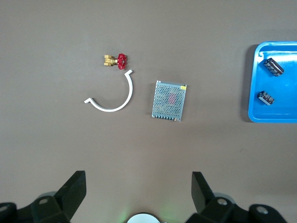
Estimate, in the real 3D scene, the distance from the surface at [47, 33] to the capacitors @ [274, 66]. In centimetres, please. 76.2 centimeters.
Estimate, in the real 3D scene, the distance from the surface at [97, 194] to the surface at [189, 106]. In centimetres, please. 50.3 centimeters.
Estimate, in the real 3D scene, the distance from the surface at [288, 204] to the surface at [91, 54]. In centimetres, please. 93.4 centimeters.
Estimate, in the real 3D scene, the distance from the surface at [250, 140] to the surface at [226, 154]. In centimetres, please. 10.3 centimeters.
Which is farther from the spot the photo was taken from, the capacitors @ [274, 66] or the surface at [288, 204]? The surface at [288, 204].
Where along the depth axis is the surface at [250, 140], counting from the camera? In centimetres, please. 65.7 centimeters.
